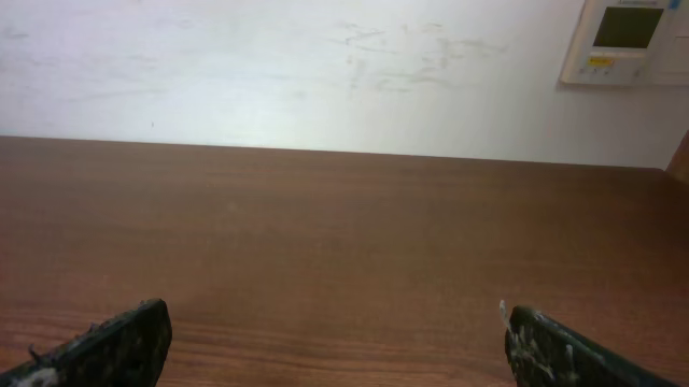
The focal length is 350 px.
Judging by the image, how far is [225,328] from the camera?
0.951 feet

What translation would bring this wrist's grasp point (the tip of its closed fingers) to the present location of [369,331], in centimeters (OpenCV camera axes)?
(2.4, 8.2, 19.8)

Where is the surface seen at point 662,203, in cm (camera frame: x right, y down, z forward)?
(47.4, 1.6, 51.1)

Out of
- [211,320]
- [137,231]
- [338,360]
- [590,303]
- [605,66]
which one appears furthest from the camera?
[605,66]

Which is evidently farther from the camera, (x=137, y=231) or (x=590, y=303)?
(x=137, y=231)

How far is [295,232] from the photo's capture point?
411mm

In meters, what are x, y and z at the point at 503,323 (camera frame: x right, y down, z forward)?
(0.142, 0.115, 0.305)

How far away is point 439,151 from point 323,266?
1.174 feet

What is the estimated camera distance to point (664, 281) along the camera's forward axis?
1.188ft

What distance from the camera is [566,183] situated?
0.555m

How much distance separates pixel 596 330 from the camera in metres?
0.302

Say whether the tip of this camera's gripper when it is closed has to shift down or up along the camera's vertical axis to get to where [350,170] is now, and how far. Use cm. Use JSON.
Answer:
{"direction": "up", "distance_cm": 7.1}

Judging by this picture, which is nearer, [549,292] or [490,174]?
[549,292]

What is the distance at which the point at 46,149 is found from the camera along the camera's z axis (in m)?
0.589

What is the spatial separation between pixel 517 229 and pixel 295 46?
16.43 inches

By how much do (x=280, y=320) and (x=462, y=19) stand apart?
48.9 cm

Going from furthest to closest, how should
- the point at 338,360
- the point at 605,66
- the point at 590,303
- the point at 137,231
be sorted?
the point at 605,66
the point at 137,231
the point at 590,303
the point at 338,360

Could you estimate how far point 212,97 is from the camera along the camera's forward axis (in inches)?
23.30

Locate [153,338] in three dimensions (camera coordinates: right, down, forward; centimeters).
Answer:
(-4.6, 3.5, 8.4)

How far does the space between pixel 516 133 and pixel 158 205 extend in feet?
1.879

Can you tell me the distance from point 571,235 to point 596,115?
11.02 inches

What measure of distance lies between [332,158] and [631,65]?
48.4 cm

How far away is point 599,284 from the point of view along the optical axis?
35.3cm

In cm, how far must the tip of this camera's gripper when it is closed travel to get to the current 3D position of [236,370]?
20.6

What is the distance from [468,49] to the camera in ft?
1.772

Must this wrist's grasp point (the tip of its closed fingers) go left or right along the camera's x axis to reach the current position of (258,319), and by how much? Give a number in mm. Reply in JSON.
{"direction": "left", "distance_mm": 71}

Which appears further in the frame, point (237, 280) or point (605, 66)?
point (605, 66)
